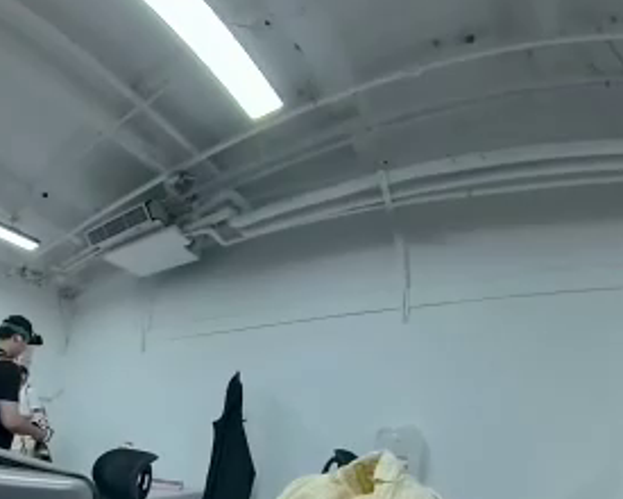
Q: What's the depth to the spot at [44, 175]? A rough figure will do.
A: 264 cm.
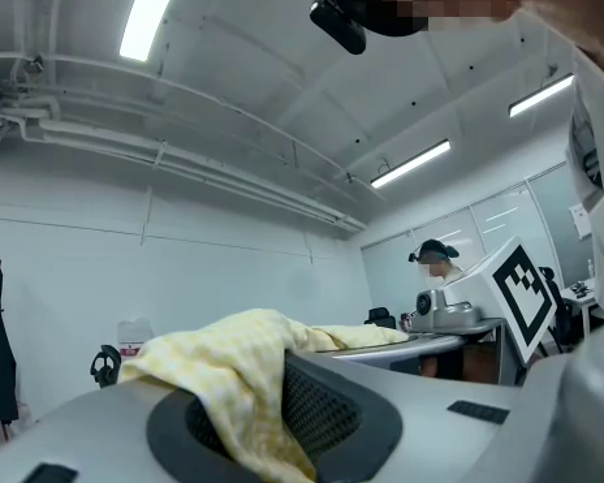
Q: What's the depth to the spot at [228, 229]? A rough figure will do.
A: 223 cm.
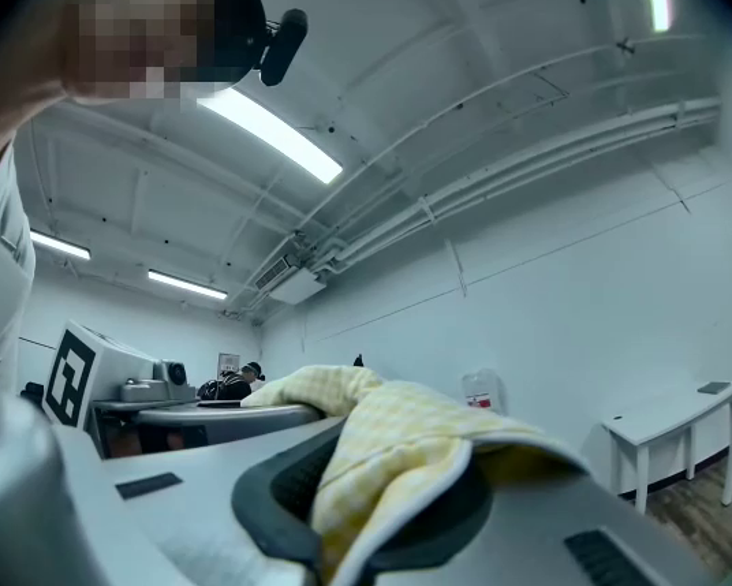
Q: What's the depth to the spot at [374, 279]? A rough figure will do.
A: 258 cm.
